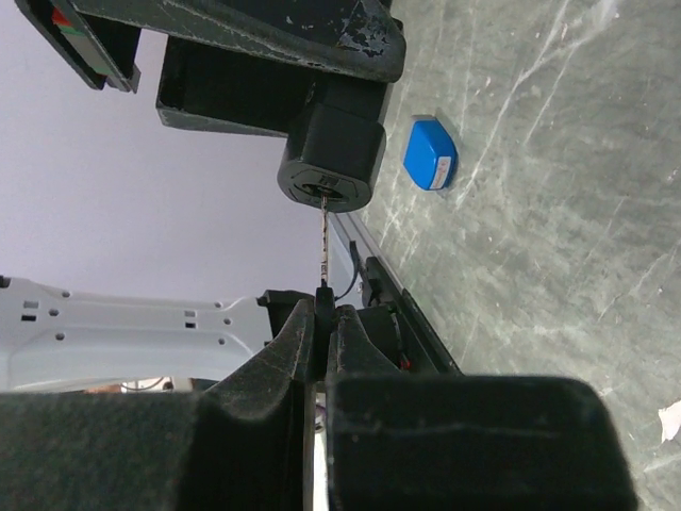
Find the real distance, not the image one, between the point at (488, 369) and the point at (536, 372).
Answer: 53mm
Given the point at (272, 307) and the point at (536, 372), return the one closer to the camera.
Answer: the point at (536, 372)
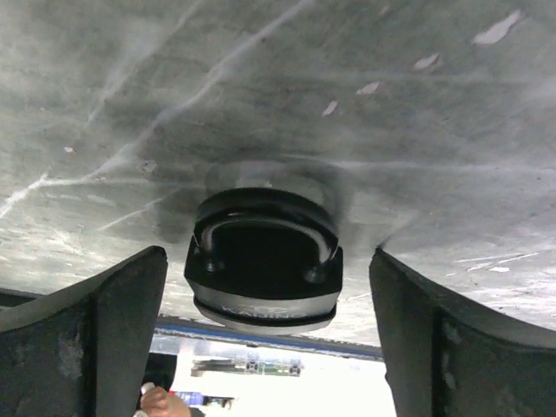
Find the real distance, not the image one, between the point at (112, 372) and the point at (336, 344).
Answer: 380mm
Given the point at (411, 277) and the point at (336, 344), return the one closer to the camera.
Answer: the point at (411, 277)
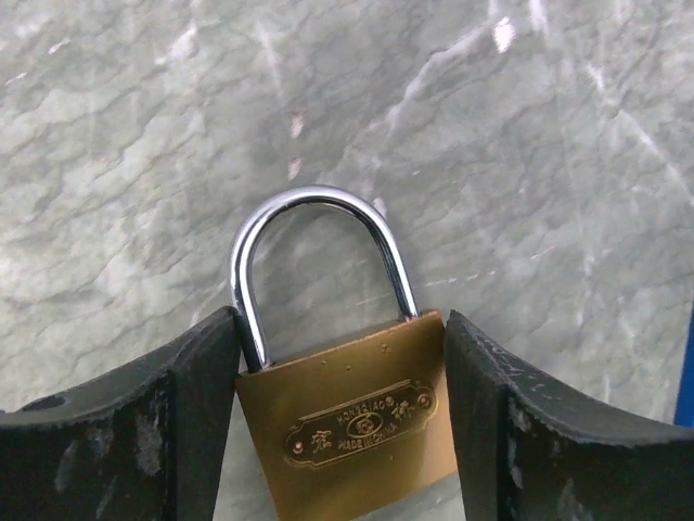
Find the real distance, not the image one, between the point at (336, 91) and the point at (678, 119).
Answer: 123mm
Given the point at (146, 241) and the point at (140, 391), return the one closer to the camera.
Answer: the point at (140, 391)
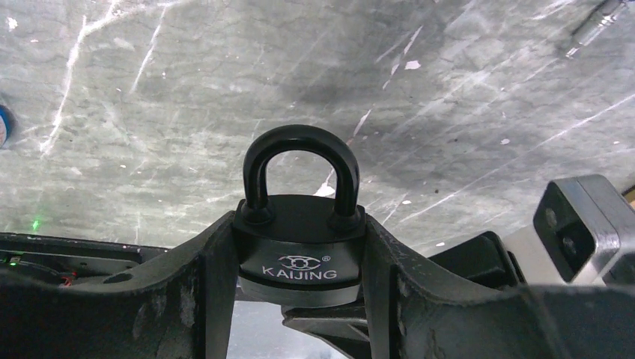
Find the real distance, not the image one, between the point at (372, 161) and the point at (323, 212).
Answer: 131mm
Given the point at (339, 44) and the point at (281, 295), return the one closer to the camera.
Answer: the point at (281, 295)
